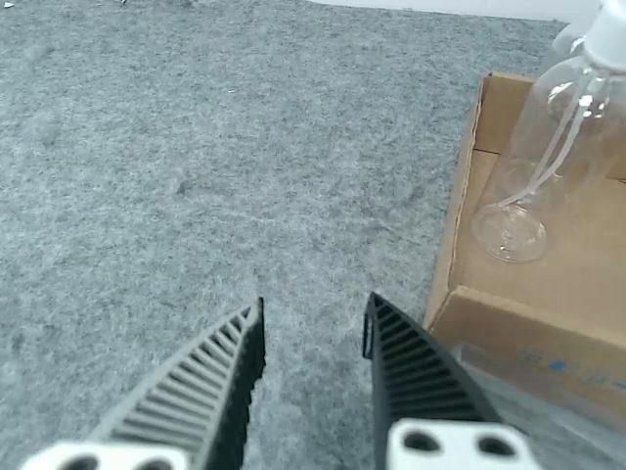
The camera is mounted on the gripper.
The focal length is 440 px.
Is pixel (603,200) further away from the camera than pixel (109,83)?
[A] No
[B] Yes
[A] No

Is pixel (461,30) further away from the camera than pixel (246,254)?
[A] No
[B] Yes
[B] Yes

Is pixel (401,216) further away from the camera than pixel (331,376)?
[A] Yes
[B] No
[A] Yes

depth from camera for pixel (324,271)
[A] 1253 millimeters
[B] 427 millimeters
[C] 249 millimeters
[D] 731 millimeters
[C] 249 millimeters

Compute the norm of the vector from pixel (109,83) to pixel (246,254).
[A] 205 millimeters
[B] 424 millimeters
[A] 205 millimeters

